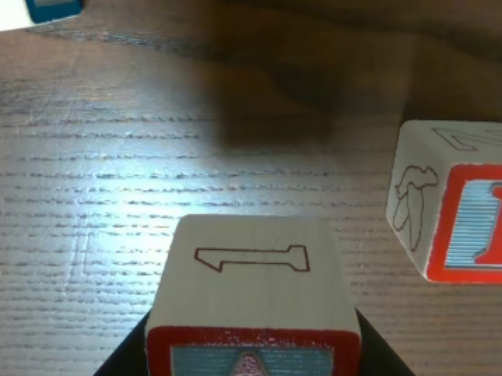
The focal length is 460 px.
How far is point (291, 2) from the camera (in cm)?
10.8
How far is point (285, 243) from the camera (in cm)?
8.8
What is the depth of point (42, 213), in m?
0.129
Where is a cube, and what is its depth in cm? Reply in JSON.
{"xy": [487, 186], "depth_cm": 9.4}
